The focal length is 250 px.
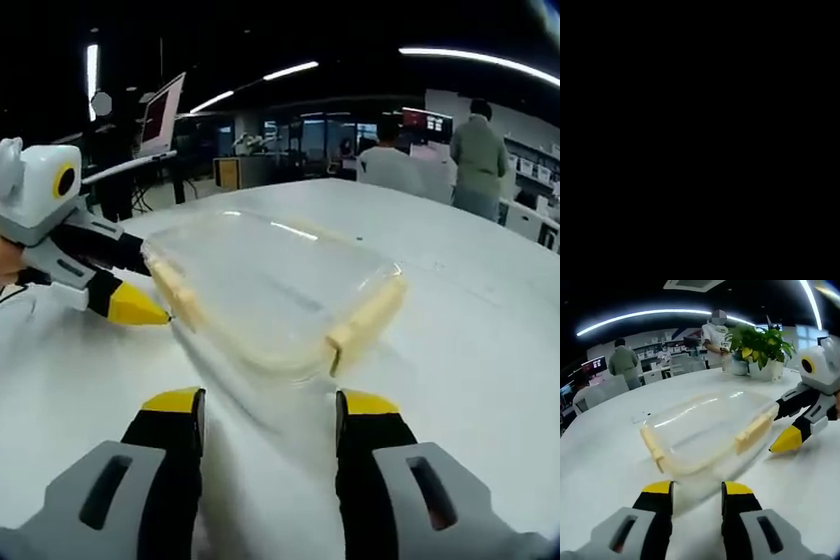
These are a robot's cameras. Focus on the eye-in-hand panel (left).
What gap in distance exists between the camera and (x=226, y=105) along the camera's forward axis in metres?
4.690

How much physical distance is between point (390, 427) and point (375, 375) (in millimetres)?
84

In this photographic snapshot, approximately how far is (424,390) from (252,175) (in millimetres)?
5319

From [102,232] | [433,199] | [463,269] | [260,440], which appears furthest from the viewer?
[433,199]

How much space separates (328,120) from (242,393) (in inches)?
214.63

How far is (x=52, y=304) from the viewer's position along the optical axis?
0.216m

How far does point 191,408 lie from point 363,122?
17.800 feet

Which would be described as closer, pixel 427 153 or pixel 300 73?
pixel 427 153

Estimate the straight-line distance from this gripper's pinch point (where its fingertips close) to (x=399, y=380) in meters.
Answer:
0.082

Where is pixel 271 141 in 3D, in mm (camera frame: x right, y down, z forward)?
(-151, -3064, 4856)

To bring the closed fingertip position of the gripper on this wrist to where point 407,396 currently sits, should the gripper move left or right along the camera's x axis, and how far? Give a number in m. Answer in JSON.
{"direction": "right", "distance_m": 0.082}

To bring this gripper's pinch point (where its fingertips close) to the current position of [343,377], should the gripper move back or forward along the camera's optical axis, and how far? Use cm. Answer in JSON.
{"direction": "forward", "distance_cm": 2.4}

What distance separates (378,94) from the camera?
12.292ft

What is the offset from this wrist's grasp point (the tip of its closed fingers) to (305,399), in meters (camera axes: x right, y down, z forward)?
(0.013, 0.015, 0.010)

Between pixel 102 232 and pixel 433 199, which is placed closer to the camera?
pixel 102 232

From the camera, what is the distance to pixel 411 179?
107.7cm

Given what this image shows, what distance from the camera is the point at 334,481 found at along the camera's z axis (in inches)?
3.57

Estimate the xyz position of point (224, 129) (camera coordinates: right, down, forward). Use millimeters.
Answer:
(-1235, -3514, 4889)

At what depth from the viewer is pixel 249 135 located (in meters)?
4.902

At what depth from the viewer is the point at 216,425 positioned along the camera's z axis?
0.120 m

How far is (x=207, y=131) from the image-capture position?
474.8cm

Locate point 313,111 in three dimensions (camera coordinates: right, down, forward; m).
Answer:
(0.773, -3.612, 4.368)

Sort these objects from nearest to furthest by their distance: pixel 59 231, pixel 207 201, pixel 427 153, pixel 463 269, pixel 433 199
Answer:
1. pixel 59 231
2. pixel 463 269
3. pixel 207 201
4. pixel 433 199
5. pixel 427 153

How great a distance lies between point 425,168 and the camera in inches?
39.96

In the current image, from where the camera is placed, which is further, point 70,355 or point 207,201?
point 207,201

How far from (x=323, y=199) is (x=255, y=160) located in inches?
189.02

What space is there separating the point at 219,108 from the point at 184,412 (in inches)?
249.37
